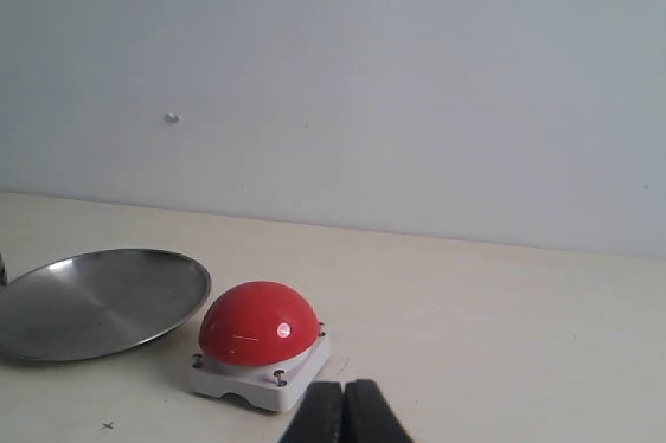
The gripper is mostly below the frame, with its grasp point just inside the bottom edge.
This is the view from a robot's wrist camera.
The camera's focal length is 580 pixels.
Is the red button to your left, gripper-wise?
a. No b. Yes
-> b.
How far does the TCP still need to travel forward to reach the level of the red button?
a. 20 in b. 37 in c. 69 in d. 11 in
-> d.
